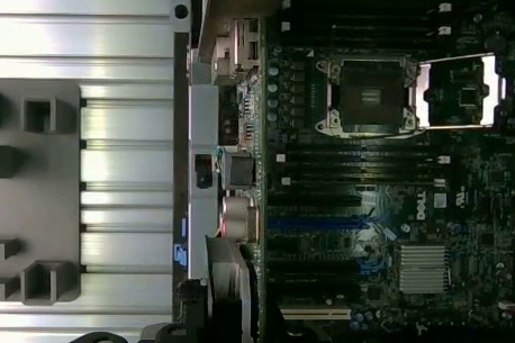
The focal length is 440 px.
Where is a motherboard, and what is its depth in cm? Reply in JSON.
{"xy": [380, 111], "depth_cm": 40.5}
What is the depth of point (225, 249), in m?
0.14
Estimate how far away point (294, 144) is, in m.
0.41
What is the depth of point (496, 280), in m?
0.41
